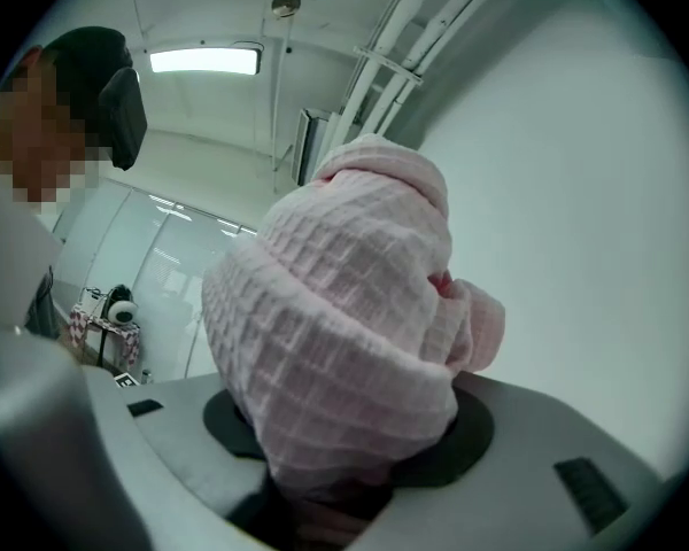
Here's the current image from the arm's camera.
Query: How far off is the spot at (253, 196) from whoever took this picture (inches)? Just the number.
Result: 85.8
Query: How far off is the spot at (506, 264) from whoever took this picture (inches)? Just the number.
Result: 13.4
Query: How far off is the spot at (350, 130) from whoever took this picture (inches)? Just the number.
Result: 42.3
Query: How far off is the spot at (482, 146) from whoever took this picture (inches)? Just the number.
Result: 18.0
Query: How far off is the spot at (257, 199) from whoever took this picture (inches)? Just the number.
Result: 86.5
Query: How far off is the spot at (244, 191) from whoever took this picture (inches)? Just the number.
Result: 84.4
